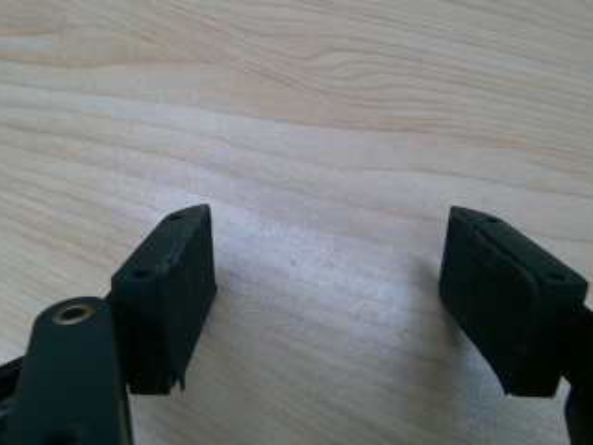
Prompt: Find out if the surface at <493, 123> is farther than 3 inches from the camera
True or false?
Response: true

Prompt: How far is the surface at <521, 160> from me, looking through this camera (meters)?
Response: 0.129 meters

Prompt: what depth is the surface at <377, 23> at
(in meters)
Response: 0.160 meters

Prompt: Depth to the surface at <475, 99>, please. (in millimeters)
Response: 141 millimeters

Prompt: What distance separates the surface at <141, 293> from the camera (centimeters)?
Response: 6.3 centimeters

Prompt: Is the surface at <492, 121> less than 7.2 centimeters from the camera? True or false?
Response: false

